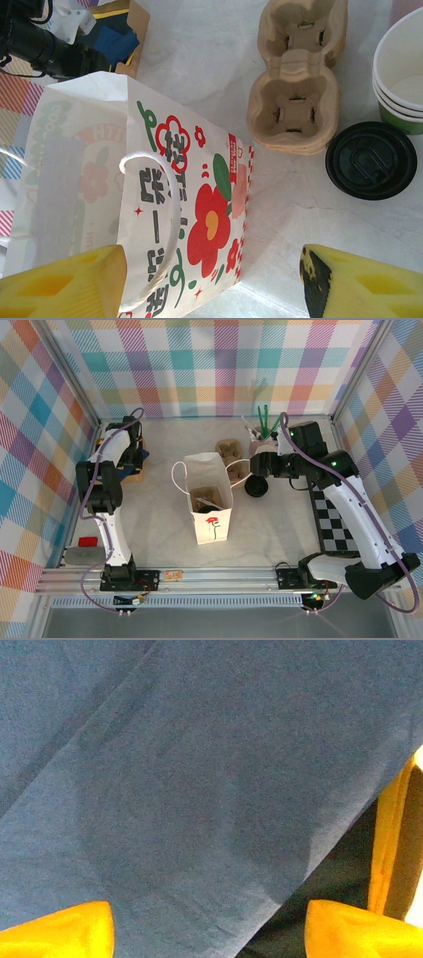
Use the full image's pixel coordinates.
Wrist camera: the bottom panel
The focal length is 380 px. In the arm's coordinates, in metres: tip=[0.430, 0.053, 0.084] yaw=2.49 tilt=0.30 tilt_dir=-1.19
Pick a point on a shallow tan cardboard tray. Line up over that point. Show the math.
Shallow tan cardboard tray: at (395, 836)
Going straight down, the gripper lands at: (218, 894)
Gap right in the image ≈ 0.042 m
Gap up in the image ≈ 0.021 m
Image right, in the arm's axes = (cos(yaw), sin(yaw)) = (cos(2.49), sin(2.49)) = (-0.795, 0.606)
Image up, in the arm's axes = (-sin(yaw), cos(yaw)) = (-0.606, -0.795)
Move = gap right * image right + gap up * image up = 0.042 * (-0.795, 0.606) + 0.021 * (-0.606, -0.795) = (-0.046, 0.009) m
Target = tip + move = (0.430, 0.053) + (-0.046, 0.009) = (0.384, 0.062) m
Distance to move = sqrt((-0.046)^2 + 0.009^2) = 0.047 m
Lined up before moving (within 0.02 m)? 0.047 >= 0.02, so no
